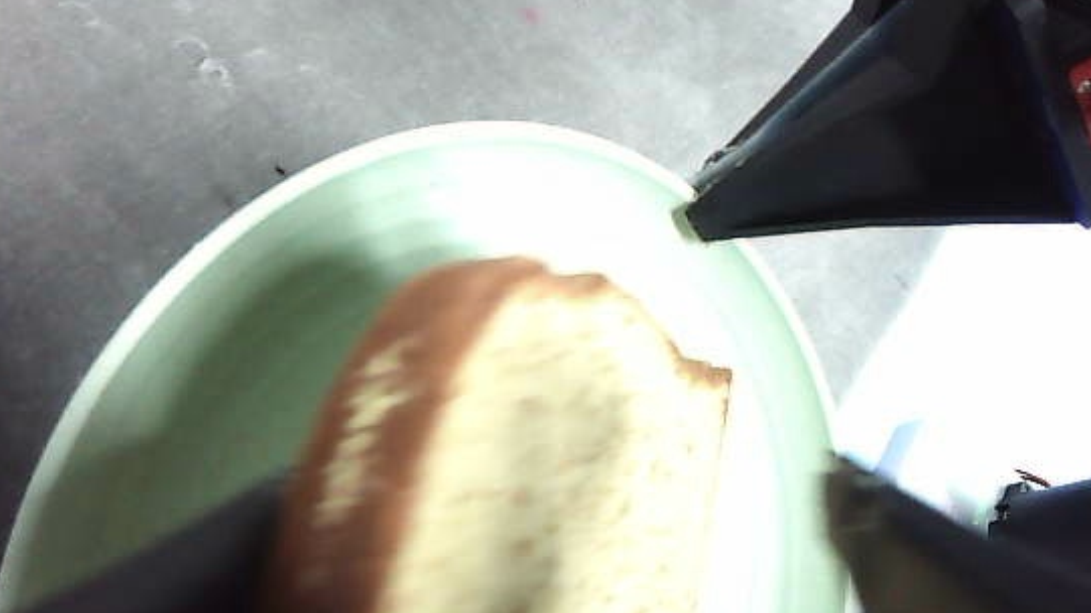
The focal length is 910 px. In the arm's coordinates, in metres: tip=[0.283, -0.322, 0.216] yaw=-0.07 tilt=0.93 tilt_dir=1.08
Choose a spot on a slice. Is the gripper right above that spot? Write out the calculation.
Slice: pixel (519, 581)
Where the gripper would land: (573, 484)
Offset right in the image ≈ -0.017 m
Offset up in the image ≈ -0.017 m
Image right, in the arm's axes = (cos(yaw), sin(yaw)) = (cos(-0.07), sin(-0.07)) = (0.998, -0.070)
Image up, in the arm's axes = (-sin(yaw), cos(yaw)) = (0.070, 0.998)
Move = offset right · image right + offset up · image up = -0.017 · (0.998, -0.070) + (-0.017) · (0.070, 0.998) = (-0.018, -0.016) m
Goal = tip + move = (0.283, -0.322) + (-0.018, -0.016) = (0.265, -0.338) m
Length of the move = √((-0.018)² + (-0.016)²) = 0.024 m
Lined up (within 0.02 m)? 0.024 ≥ 0.02, so no
